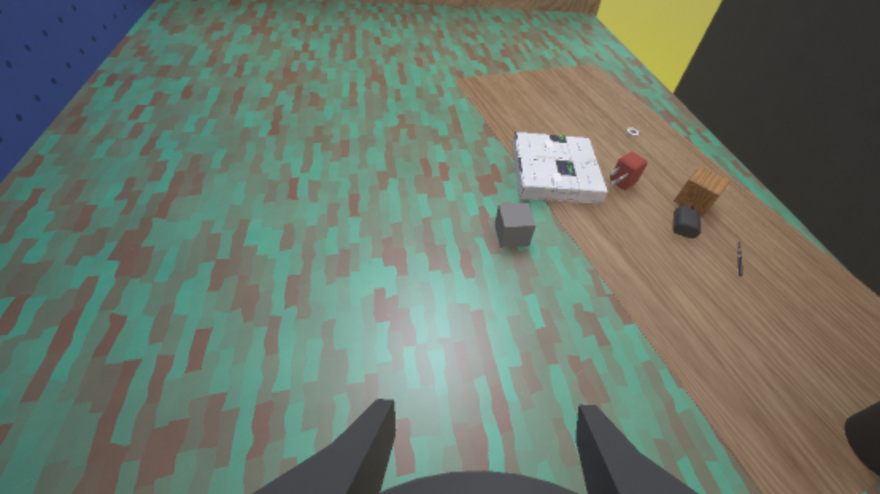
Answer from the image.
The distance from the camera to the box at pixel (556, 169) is 44.2 cm.
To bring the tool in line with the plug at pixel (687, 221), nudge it right.
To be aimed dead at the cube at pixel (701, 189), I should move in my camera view up.
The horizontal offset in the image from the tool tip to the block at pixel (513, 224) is 2.3 cm right.
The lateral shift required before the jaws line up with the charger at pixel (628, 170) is 16.2 cm right.
